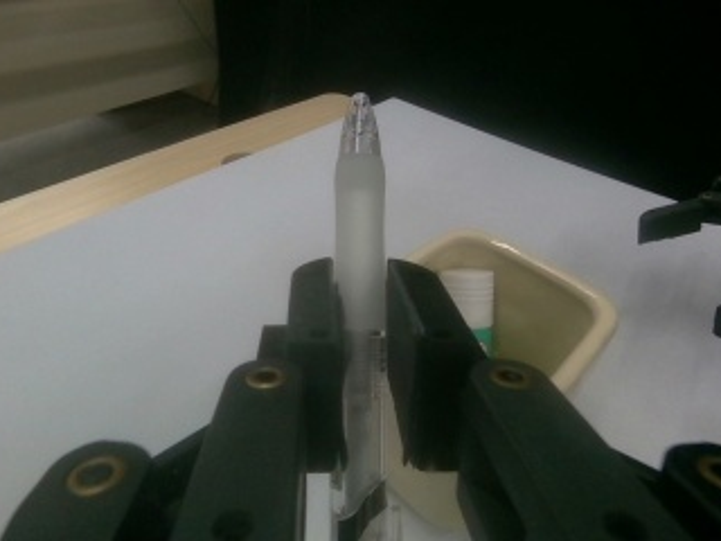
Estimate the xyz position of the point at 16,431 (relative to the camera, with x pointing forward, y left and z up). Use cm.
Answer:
(23.5, 17.7, -8.3)

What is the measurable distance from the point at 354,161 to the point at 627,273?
0.389m

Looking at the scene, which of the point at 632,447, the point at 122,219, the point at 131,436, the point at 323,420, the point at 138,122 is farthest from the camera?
the point at 138,122

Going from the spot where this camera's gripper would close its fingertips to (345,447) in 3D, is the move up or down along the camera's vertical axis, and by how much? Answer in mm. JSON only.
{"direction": "down", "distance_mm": 23}

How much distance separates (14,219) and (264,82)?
4.010ft

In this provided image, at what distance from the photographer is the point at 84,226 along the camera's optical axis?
14.41 inches

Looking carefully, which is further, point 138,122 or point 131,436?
point 138,122

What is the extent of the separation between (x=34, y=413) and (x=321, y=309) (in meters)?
0.239

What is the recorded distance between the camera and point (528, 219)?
46.0 cm

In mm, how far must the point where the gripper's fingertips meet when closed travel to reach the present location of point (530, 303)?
142

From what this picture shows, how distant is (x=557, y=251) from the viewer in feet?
1.405

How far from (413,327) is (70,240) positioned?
0.355m

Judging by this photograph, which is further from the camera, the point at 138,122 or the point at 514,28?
the point at 138,122

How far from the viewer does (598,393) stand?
315mm

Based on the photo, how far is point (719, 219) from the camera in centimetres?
34.1

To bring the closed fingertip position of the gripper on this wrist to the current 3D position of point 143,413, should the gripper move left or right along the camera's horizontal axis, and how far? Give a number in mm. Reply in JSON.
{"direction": "left", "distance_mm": 117}

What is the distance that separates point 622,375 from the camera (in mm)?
330

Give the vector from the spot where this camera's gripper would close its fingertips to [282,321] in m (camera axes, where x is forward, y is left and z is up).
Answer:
(0.208, 0.051, -0.026)

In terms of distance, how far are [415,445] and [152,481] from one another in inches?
1.70

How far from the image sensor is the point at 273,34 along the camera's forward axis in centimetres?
139.1

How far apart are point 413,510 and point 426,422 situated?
178 mm

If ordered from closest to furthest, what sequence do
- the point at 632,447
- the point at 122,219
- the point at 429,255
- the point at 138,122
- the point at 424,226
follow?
the point at 429,255, the point at 632,447, the point at 122,219, the point at 424,226, the point at 138,122

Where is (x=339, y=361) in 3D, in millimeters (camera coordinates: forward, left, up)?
(80, 4, -15)

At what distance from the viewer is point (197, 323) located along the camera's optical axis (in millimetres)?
309

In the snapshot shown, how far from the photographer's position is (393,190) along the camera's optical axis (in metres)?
0.468

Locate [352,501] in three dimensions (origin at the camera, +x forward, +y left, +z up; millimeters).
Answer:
(88, 2, -42)
